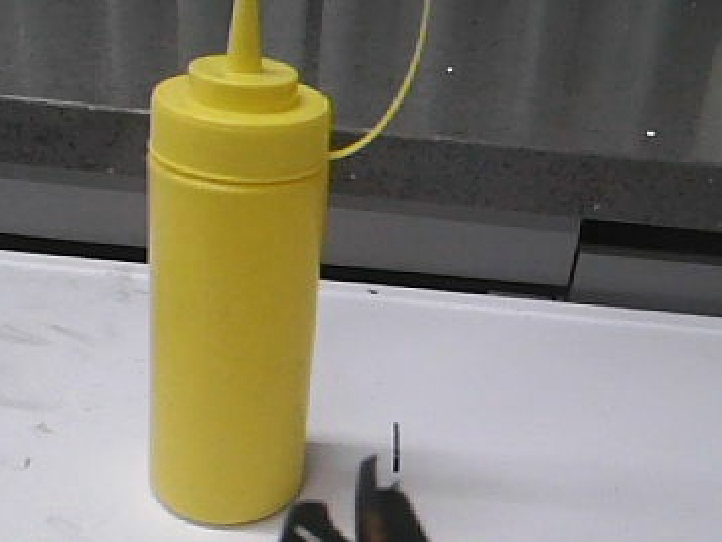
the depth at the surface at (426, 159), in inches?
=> Close to 22.2 in.
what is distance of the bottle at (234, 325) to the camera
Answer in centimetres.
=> Looks like 34.8 cm.
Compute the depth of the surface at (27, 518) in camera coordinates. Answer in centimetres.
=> That's 38.4 cm.
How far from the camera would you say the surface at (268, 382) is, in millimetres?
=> The surface at (268, 382) sits about 367 mm away.
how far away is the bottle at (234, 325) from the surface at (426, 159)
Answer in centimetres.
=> Close to 24.4 cm.
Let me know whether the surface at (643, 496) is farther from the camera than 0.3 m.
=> Yes.
